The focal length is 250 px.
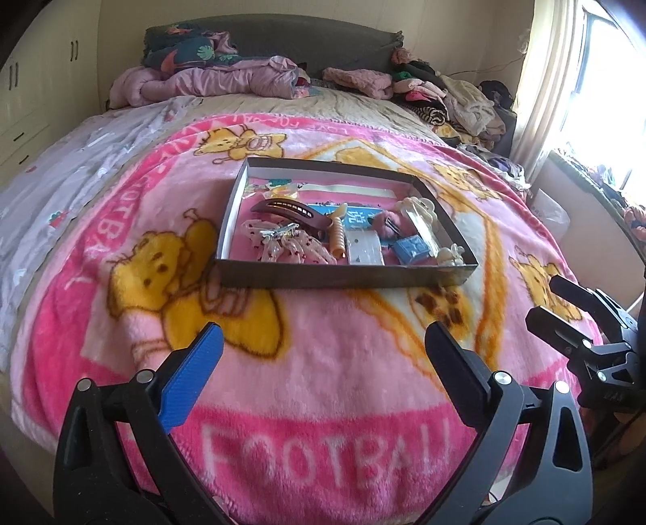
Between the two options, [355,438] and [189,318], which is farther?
[189,318]

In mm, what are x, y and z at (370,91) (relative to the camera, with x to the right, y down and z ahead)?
(316, -1098, 1357)

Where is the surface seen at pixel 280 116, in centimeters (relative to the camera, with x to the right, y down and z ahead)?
(-12.7, -42.8, 66.0)

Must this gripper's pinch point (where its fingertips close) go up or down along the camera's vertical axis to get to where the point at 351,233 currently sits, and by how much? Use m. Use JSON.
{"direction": "up", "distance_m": 0.064}

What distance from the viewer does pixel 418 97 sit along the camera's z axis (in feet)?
4.388

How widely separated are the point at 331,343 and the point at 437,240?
0.750 ft

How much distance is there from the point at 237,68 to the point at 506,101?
2.028 metres

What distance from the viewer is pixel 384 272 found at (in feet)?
0.807

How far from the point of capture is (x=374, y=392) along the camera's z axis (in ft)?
0.625

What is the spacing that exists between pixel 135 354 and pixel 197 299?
0.083 meters

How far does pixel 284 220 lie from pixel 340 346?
0.520 feet

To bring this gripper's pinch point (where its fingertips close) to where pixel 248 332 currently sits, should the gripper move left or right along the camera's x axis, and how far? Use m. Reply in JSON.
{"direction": "left", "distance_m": 0.066}

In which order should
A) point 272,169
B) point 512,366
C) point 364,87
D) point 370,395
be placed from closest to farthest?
1. point 370,395
2. point 512,366
3. point 272,169
4. point 364,87

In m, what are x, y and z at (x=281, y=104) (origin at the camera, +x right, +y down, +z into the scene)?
(-0.176, -0.653, 0.912)

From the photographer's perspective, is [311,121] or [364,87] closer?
[311,121]

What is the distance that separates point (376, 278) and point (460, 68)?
2542 mm

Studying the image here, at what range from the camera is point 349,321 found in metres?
0.235

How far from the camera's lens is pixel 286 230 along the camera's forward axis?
0.867 feet

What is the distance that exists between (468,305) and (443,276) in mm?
58

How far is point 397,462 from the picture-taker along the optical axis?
150 mm

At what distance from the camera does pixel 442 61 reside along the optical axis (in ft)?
5.113

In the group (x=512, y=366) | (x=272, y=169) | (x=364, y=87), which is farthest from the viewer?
(x=364, y=87)

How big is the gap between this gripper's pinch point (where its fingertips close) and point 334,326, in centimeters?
10.4

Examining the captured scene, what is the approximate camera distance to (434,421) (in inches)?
6.90

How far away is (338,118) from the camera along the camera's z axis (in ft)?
2.758

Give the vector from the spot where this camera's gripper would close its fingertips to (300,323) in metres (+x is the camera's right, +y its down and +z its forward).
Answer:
(-0.020, 0.026, 0.096)

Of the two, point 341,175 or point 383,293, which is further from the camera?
point 341,175
